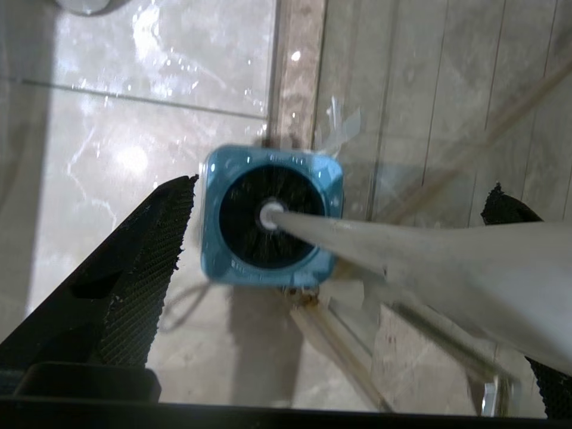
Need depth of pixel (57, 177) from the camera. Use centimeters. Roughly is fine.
about 40 centimetres
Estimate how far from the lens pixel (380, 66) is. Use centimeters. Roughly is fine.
about 43 centimetres
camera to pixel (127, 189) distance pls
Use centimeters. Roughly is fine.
about 42 centimetres
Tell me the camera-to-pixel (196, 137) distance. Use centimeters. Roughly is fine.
about 43 centimetres
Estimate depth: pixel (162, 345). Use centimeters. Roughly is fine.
about 45 centimetres
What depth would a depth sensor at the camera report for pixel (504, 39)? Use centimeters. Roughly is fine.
about 47 centimetres
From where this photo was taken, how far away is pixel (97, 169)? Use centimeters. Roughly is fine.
about 41 centimetres
